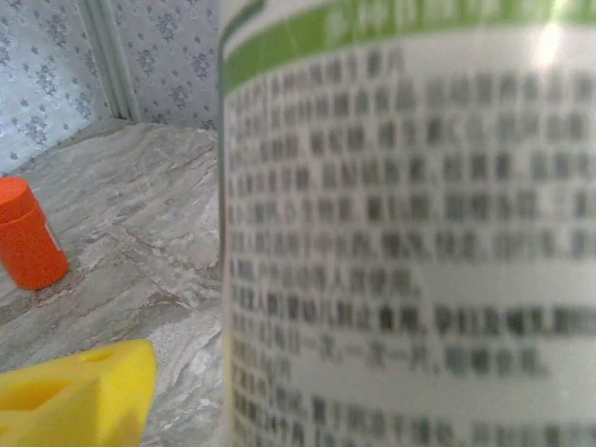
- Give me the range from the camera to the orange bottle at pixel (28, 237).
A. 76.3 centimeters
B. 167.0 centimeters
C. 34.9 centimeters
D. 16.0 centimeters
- C
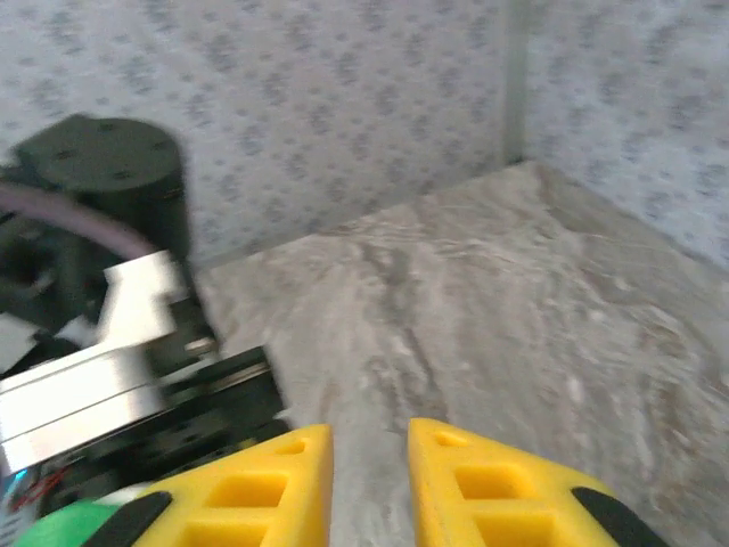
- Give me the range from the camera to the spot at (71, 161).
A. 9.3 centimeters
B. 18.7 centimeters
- B
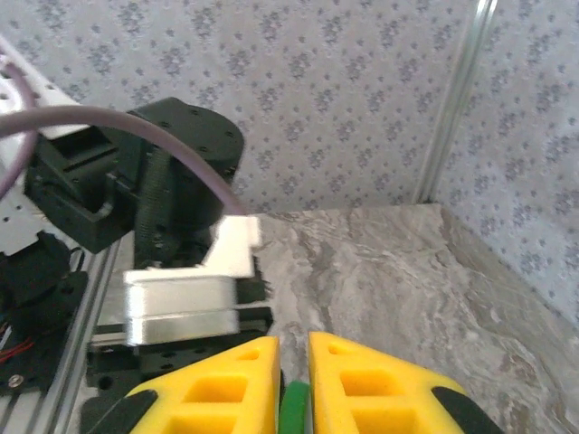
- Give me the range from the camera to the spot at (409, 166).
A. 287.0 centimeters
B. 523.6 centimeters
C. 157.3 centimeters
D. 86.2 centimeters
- D
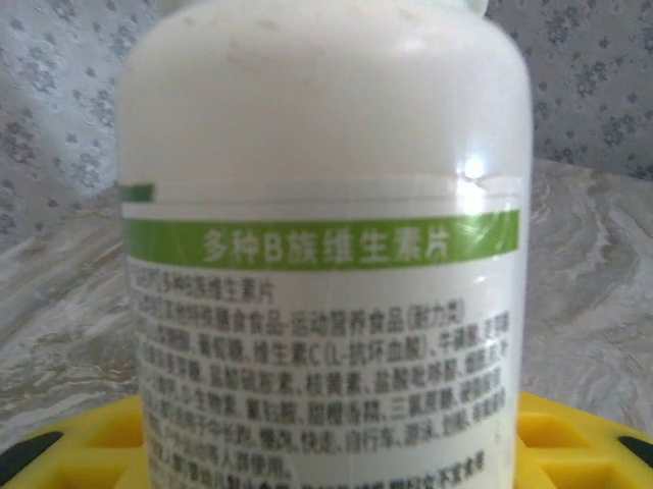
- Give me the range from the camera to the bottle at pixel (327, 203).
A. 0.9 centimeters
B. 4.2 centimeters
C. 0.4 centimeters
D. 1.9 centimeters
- B
